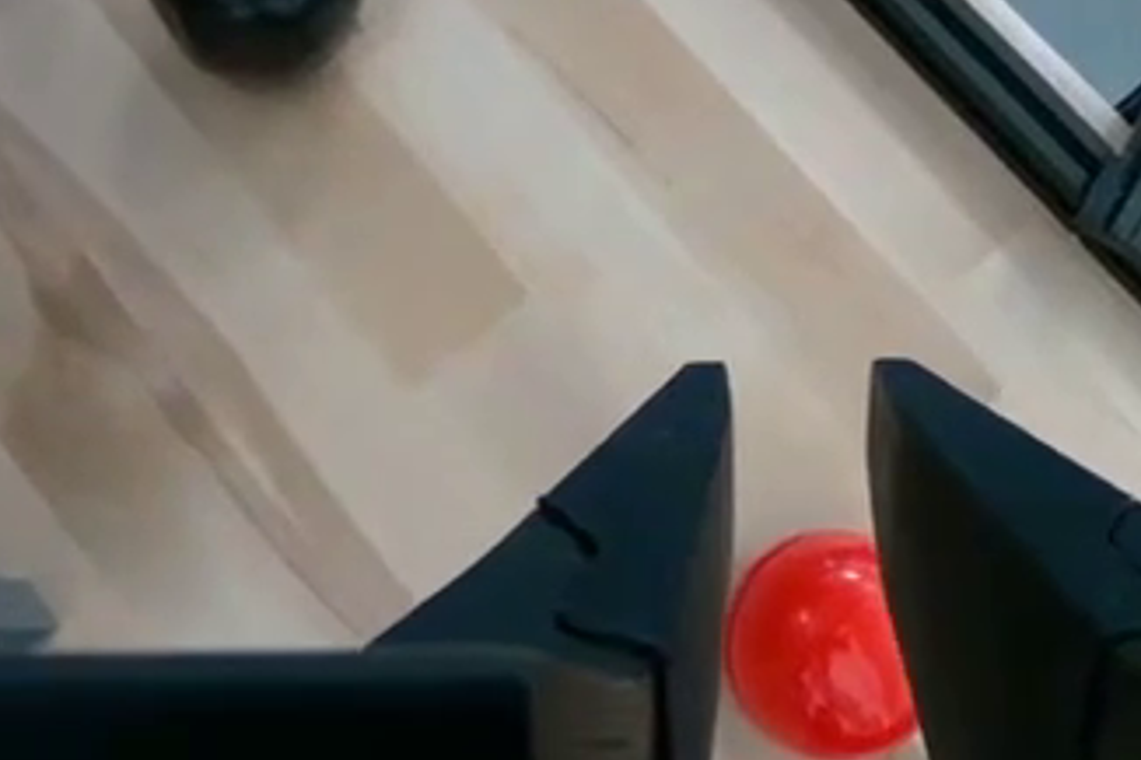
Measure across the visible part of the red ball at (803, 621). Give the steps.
Actual size ~ 5.2 cm
Edges: (784, 540), (837, 758)
Size in the image = sqrt((837 - 784)**2 + (758 - 540)**2) = 224 px
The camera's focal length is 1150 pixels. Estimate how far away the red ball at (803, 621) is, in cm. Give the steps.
Distance = focal length * actual size / size in the image = 1150 * 5.2 / 224 = 26.7 cm
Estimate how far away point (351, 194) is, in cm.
33.3
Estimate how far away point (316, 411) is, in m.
0.312
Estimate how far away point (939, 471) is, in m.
0.082
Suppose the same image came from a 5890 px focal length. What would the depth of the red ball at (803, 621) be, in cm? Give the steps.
Distance = focal length * actual size / size in the image = 5890 * 5.2 / 224 = 136.7 cm
